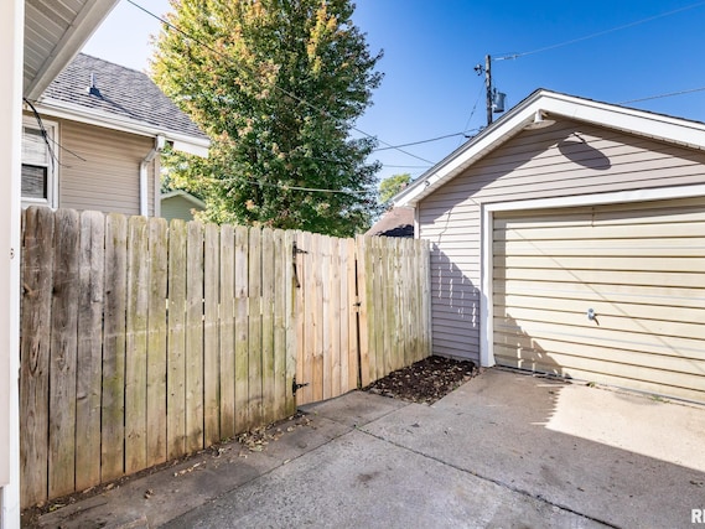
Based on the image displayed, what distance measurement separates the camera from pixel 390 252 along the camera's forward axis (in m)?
5.15

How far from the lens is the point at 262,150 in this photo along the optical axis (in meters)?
13.0

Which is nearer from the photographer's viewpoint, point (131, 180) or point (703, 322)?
point (703, 322)

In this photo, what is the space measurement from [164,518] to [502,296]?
4.90m

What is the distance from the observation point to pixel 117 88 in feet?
21.6

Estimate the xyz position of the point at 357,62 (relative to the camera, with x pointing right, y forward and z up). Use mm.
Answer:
(189, 13712, 7680)

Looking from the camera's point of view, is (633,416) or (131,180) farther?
(131,180)

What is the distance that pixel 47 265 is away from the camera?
2.21 meters

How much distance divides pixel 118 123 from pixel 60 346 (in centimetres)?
443

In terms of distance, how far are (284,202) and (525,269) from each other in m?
9.52

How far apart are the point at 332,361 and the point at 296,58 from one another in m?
12.1

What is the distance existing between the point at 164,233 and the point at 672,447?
4612 millimetres

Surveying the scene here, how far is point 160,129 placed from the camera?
5.83 metres

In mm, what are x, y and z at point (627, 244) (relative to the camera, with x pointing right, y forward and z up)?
(3476, 4537, 249)

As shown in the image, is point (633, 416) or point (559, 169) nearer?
point (633, 416)

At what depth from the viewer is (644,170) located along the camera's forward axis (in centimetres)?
428

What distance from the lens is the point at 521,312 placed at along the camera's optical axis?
5.35 m

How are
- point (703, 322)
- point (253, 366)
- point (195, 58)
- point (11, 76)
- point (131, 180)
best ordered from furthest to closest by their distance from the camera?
point (195, 58), point (131, 180), point (703, 322), point (253, 366), point (11, 76)

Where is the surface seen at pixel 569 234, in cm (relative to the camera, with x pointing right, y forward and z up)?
(300, 497, 41)

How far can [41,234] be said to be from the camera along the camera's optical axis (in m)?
2.18

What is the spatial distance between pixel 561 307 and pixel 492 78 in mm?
10462

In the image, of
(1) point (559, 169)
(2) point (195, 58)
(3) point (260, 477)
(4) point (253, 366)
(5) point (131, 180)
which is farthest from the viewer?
(2) point (195, 58)

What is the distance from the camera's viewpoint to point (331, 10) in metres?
13.3
